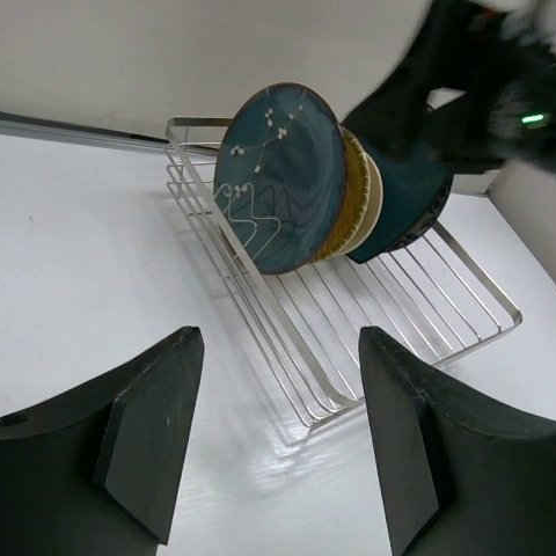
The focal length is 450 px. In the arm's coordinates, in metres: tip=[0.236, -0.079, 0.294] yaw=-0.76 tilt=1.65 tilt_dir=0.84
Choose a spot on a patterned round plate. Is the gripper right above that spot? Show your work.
Patterned round plate: at (282, 167)
Where the gripper would land: (155, 551)
Offset right in the image ≈ 0.045 m
Offset up in the image ≈ 0.352 m
Image right, in the arm's axes = (cos(yaw), sin(yaw)) = (cos(-0.76), sin(-0.76)) = (0.725, -0.689)
Image up, in the arm's axes = (-sin(yaw), cos(yaw)) = (0.689, 0.725)
Move = offset right × image right + offset up × image up = 0.045 × (0.725, -0.689) + 0.352 × (0.689, 0.725) = (0.275, 0.224) m
Goal = tip + move = (0.236, -0.079) + (0.275, 0.224) = (0.511, 0.145) m
Length of the move = √(0.275² + 0.224²) = 0.355 m
Lined up (within 0.02 m)? 0.355 ≥ 0.02, so no
